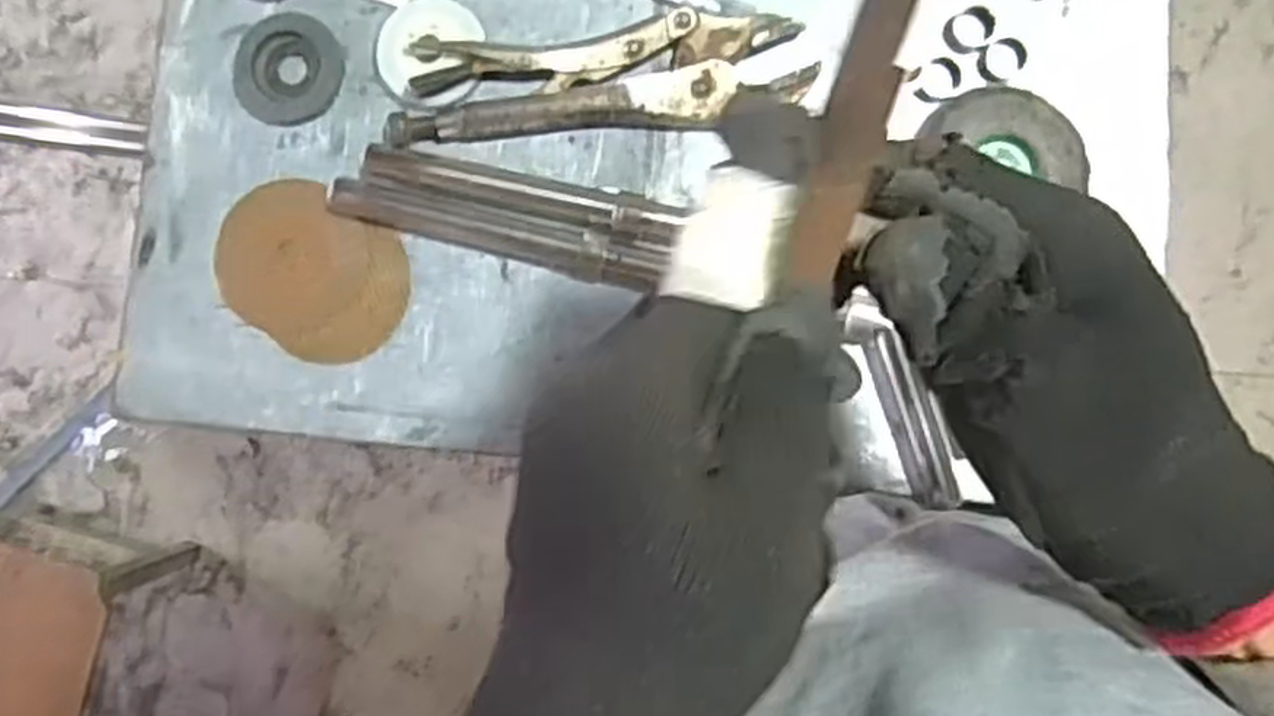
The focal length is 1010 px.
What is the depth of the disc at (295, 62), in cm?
55.6
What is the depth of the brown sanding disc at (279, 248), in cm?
54.8
